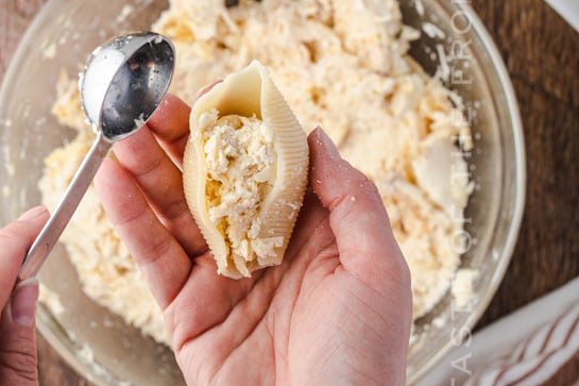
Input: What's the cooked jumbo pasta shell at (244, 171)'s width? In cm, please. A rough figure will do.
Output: About 4 cm across.
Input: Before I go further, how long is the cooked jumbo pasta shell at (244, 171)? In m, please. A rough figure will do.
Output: 0.07 m.
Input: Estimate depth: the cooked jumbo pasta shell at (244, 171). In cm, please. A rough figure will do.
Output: Estimated at 48 cm.
